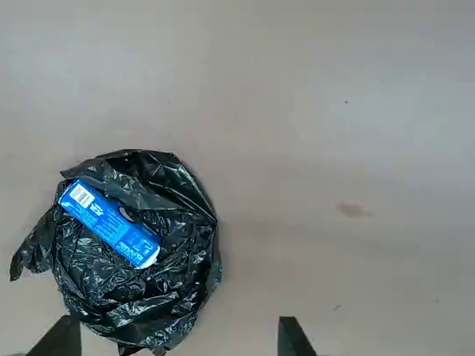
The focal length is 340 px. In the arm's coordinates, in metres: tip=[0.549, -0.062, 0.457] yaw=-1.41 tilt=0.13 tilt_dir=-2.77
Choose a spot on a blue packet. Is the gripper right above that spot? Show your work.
Blue packet: at (104, 216)
Going straight down, the gripper lands at: (191, 178)
Error right in the image ≈ -0.144 m
Error up in the image ≈ -0.057 m
Image right, in the arm's axes = (cos(yaw), sin(yaw)) = (cos(-1.41), sin(-1.41)) = (0.160, -0.987)
Image up, in the arm's axes = (-sin(yaw), cos(yaw)) = (0.987, 0.160)
Move = error right × image right + error up × image up = -0.144 × (0.160, -0.987) + (-0.057) × (0.987, 0.160) = (-0.079, 0.133) m
Goal = tip + move = (0.549, -0.062) + (-0.079, 0.133) = (0.470, 0.071) m
Distance to move = √((-0.079)² + 0.133²) = 0.155 m
Lined up (within 0.02 m)? 0.155 ≥ 0.02, so no
